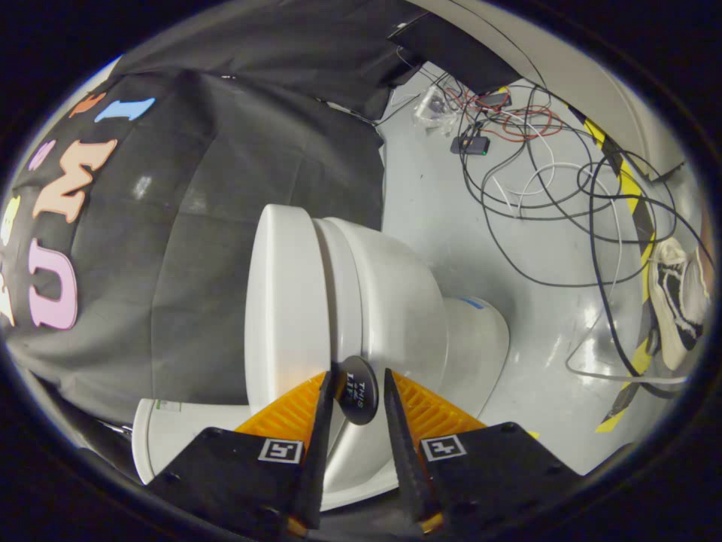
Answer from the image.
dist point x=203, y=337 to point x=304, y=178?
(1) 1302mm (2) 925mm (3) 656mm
3
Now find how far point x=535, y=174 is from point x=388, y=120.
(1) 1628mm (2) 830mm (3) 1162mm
2
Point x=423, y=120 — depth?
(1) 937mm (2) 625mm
2
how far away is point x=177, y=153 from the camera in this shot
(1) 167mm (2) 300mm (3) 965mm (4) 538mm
4
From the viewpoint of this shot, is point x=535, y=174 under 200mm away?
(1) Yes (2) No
2
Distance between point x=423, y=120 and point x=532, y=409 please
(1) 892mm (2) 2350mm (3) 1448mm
1
